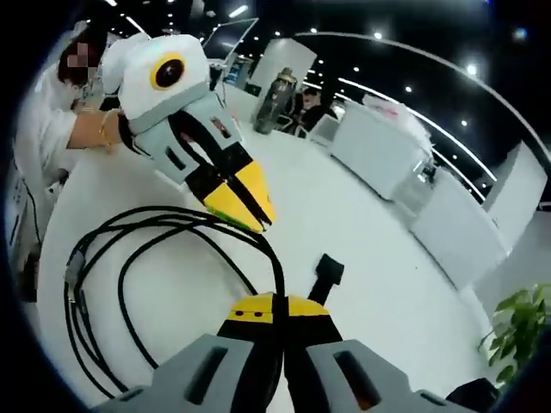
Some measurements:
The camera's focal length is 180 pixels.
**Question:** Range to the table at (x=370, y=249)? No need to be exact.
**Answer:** 30 cm

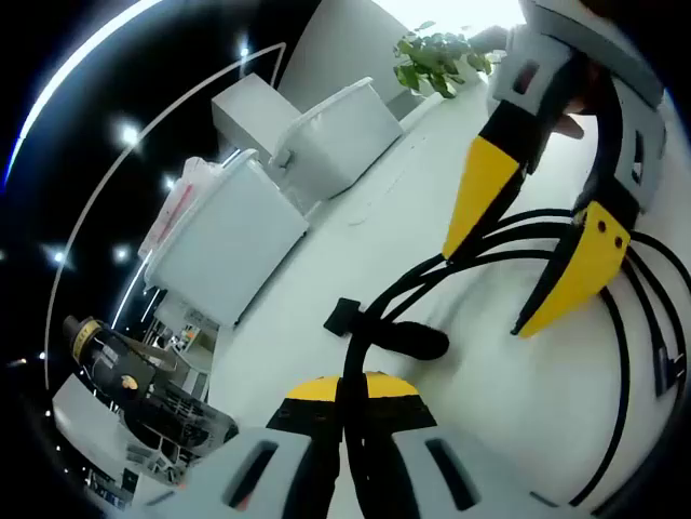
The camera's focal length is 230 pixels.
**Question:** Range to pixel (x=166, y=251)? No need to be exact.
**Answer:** 39 cm

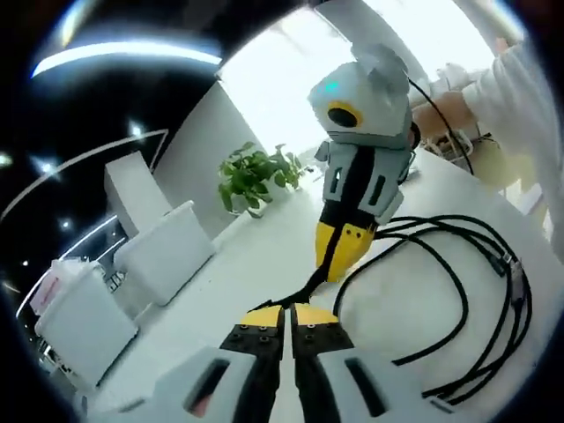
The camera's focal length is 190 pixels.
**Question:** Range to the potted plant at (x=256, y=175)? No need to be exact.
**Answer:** 79 cm

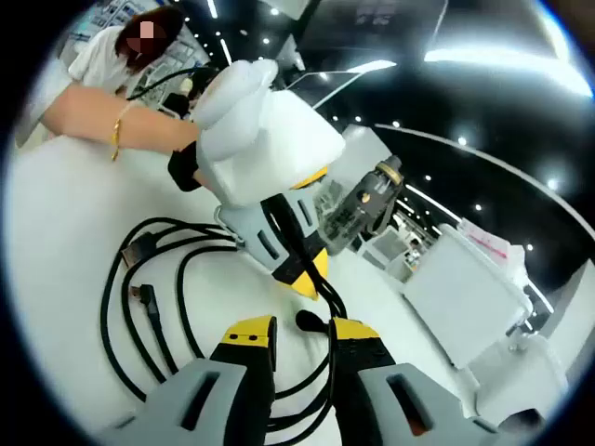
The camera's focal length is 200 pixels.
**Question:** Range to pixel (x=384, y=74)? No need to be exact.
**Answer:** 252 cm

